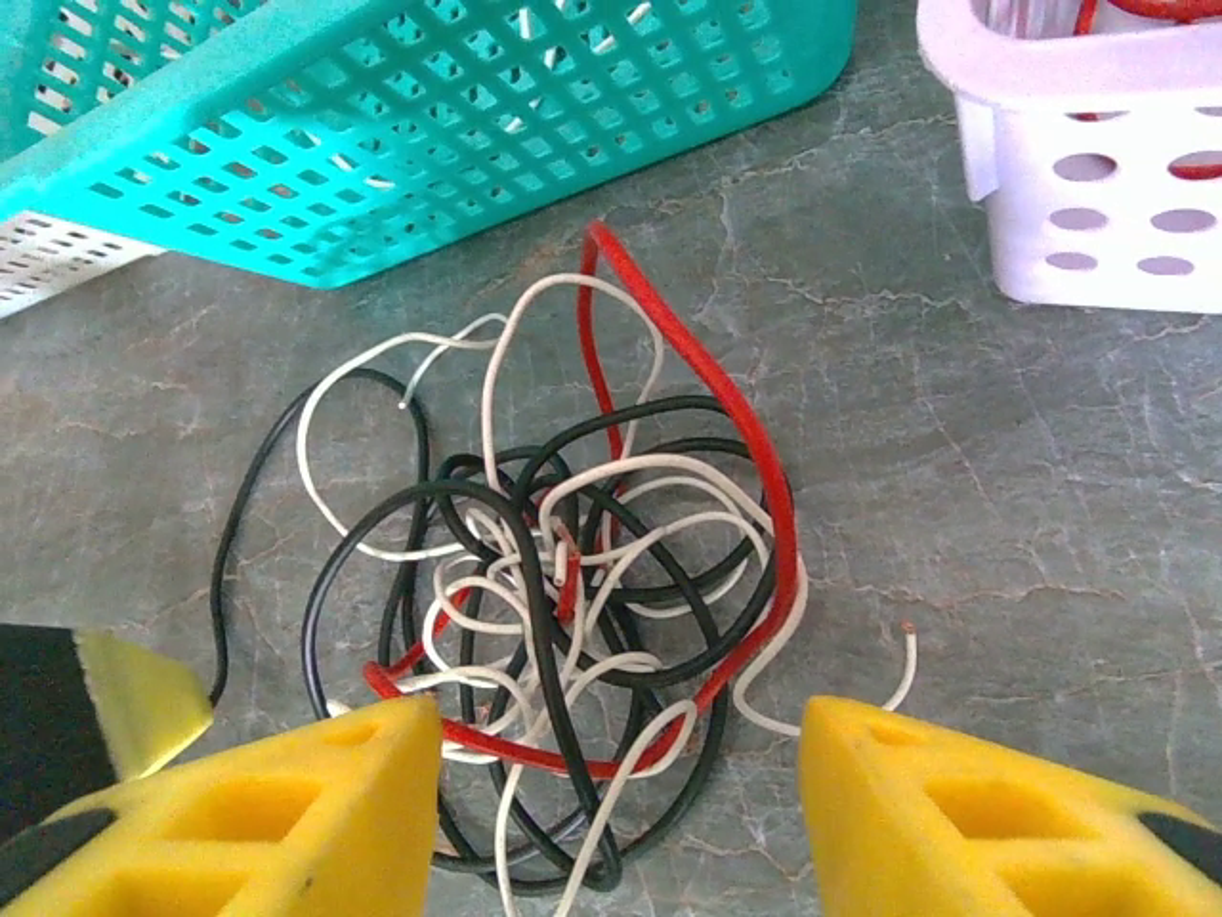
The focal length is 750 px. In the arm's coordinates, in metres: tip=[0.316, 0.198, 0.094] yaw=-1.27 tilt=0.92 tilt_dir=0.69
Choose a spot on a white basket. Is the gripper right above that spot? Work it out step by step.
White basket: pixel (1093, 218)
Going straight down, the gripper lands at: (785, 738)
Gap right in the picture ≈ 0.070 m
Gap up in the picture ≈ 0.081 m
Picture right, in the arm's axes = (cos(yaw), sin(yaw)) = (cos(-1.27), sin(-1.27)) = (0.296, -0.955)
Picture up, in the arm's axes = (-sin(yaw), cos(yaw)) = (0.955, 0.296)
Move = gap right × picture right + gap up × picture up = 0.070 × (0.296, -0.955) + 0.081 × (0.955, 0.296) = (0.098, -0.043) m
Target = tip + move = (0.316, 0.198) + (0.098, -0.043) = (0.414, 0.155) m
Distance to move = √(0.098² + (-0.043)²) = 0.107 m
Lined up (within 0.02 m)? 0.107 ≥ 0.02, so no
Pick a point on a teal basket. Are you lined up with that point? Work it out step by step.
Teal basket: pixel (329, 142)
Going straight down, the gripper lands at: (785, 738)
Gap right in the picture ≈ -0.079 m
Gap up in the picture ≈ 0.132 m
Picture right, in the arm's axes = (cos(yaw), sin(yaw)) = (cos(-1.27), sin(-1.27)) = (0.296, -0.955)
Picture up, in the arm's axes = (-sin(yaw), cos(yaw)) = (0.955, 0.296)
Move = gap right × picture right + gap up × picture up = -0.079 × (0.296, -0.955) + 0.132 × (0.955, 0.296) = (0.103, 0.115) m
Target = tip + move = (0.316, 0.198) + (0.103, 0.115) = (0.419, 0.313) m
Distance to move = √(0.103² + 0.115²) = 0.154 m
Lined up (within 0.02 m)? 0.154 ≥ 0.02, so no
